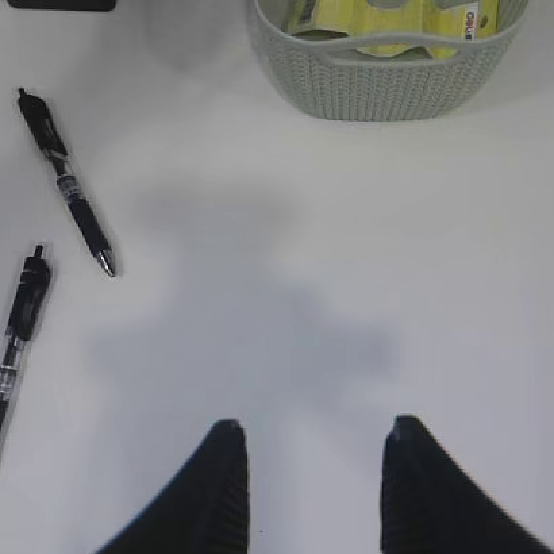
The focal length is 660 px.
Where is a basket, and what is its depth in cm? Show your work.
Location: (333, 81)
Edges: (265, 60), (499, 60)
Size in the image = 499 − 265 = 234 px
Actual size ≈ 13.2 cm
Distance from the camera = focal length × actual size ÷ size in the image = 660 × 13.2 ÷ 234 = 37.2 cm
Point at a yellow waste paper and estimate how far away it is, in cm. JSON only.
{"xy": [470, 20], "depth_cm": 43.2}
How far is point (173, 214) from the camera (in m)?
0.414
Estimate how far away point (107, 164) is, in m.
0.426
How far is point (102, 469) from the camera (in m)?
0.368
